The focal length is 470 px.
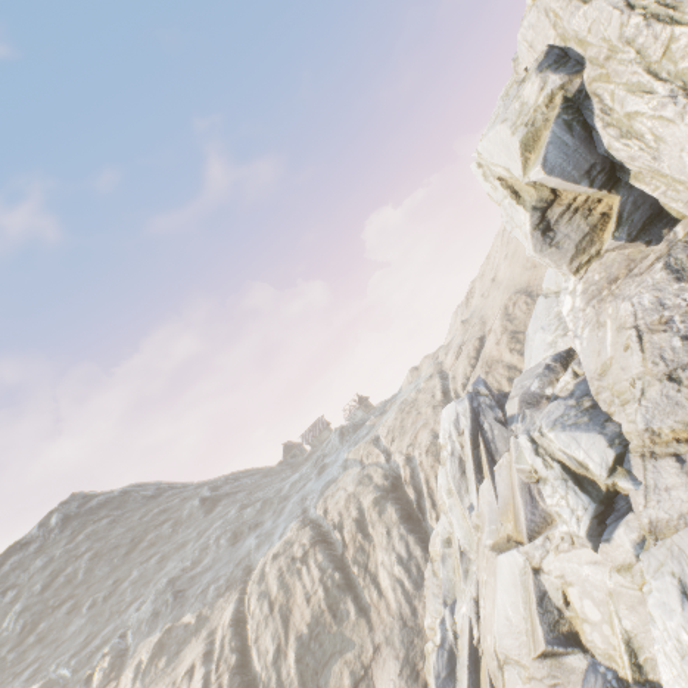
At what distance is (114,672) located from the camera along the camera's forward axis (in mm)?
50797

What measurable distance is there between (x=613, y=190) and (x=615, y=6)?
6547mm

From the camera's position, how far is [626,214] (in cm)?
1769

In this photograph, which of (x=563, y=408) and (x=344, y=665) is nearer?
(x=563, y=408)

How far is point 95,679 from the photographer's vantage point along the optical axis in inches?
2038

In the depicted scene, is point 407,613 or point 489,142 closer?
point 489,142

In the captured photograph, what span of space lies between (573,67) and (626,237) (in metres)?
6.96

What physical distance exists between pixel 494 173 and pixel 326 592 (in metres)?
31.8

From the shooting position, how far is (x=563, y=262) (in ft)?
70.7

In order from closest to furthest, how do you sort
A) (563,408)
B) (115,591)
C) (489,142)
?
(563,408)
(489,142)
(115,591)

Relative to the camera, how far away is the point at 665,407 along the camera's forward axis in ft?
51.9

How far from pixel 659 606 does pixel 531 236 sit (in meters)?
15.1

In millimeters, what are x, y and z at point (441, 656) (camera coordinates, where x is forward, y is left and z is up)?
(25470, -5259, -16209)

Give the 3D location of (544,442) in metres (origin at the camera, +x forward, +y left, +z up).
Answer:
(20.18, -8.85, -4.25)

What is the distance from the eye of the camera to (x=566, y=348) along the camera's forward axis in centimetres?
2274

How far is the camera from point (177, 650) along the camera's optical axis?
46692mm

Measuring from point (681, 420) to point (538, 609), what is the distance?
33.3ft

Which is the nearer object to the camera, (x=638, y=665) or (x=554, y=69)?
(x=638, y=665)

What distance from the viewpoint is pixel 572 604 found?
18529 mm

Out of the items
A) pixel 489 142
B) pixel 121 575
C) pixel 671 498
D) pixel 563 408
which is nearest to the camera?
pixel 671 498

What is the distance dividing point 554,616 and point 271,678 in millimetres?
22910

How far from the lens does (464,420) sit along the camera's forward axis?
27.4 metres

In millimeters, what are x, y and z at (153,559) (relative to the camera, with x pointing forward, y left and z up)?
(78602, 28670, -32727)
